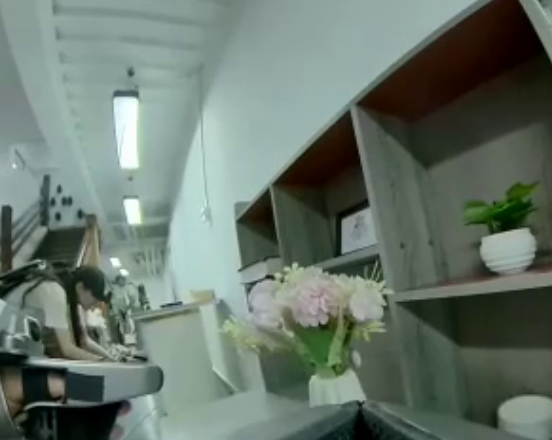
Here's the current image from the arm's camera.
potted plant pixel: (503, 232)
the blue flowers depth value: Blue flowers not found.
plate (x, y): No plate in this image.
